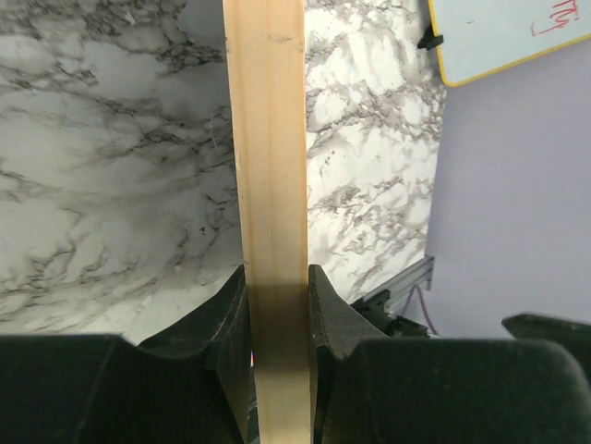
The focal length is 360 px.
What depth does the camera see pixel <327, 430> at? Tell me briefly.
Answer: Seen from the camera, pixel <327, 430> lies at a depth of 7.5 cm.
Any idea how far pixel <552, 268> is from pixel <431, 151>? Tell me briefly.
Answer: The distance separating pixel <552, 268> and pixel <431, 151> is roughly 33.4 cm.
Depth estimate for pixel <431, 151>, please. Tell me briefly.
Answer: Pixel <431, 151> is at a depth of 75.5 cm.
